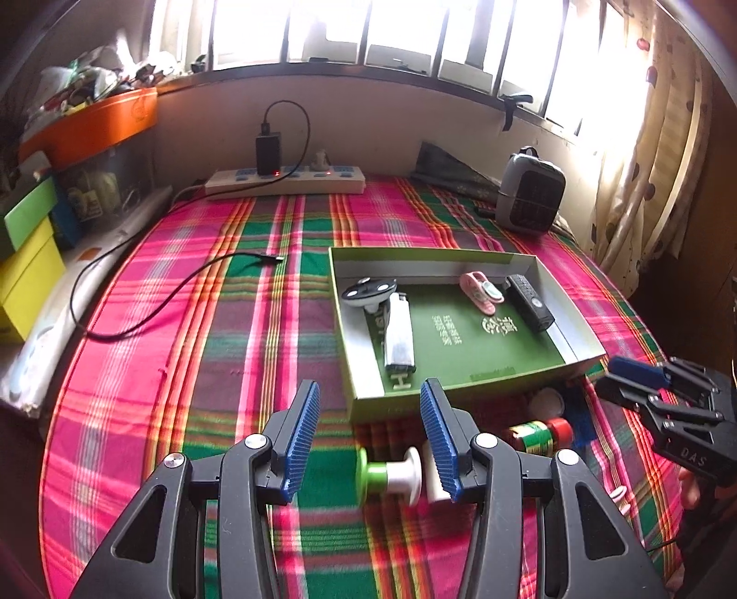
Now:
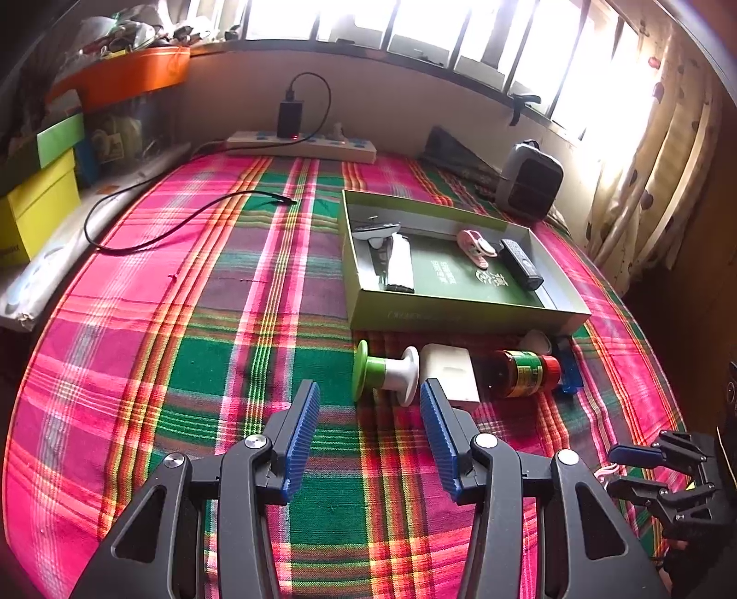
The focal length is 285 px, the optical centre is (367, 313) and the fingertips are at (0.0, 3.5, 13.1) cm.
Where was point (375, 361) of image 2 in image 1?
[376, 469]
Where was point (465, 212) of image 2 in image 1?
[466, 251]
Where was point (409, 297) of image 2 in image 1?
[409, 395]
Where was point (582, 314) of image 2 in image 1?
[596, 356]
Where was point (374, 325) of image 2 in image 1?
[375, 418]
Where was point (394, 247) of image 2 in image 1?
[392, 312]
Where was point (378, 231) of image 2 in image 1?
[373, 298]
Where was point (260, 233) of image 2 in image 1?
[246, 308]
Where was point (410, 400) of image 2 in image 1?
[415, 501]
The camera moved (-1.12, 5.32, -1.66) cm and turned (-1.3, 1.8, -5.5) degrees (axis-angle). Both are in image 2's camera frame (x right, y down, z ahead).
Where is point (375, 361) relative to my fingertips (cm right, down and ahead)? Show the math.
In image 1: (376, 469)
Lens distortion: too large to triangulate
Estimated depth: about 14.8 cm
Right of the camera = (x - centre x) * depth / focal length = (375 - 367) * 14.8 / 285 = 0.4 cm
Down from the camera = (y - centre y) * depth / focal length = (361 - 313) * 14.8 / 285 = 2.5 cm
From the fingertips = (right, down, depth) - fingertips = (0.4, 2.5, 14.8) - (0.0, 3.5, 13.1) = (0.4, -1.0, 1.7) cm
Between the fingers? no
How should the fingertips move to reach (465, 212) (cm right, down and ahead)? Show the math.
In image 1: (466, 251)
Lens distortion: too large to triangulate
Estimated depth: about 29.1 cm
Right of the camera: about 10.9 cm
Down from the camera: about -11.2 cm
From the fingertips = (right, down, depth) - fingertips = (10.9, -11.2, 29.1) - (0.0, 3.5, 13.1) = (10.9, -14.7, 16.0) cm
Between the fingers? no
